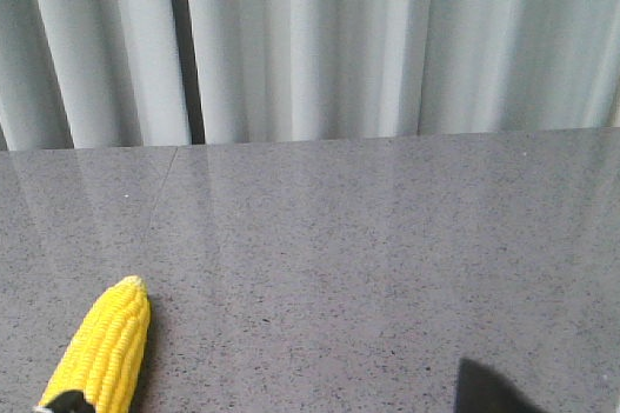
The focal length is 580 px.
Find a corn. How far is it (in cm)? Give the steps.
Location: (100, 364)
Edges: (65, 353), (136, 380)
Size in the image = √((136 - 65)² + (380 - 353)²) = 76 px
True size ≈ 4.7 cm
Distance from the camera = focal length · true size / size in the image = 580 · 4.7 / 76 = 35.9 cm
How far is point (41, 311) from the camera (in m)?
0.473
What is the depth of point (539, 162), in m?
0.658
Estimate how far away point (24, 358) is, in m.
0.426
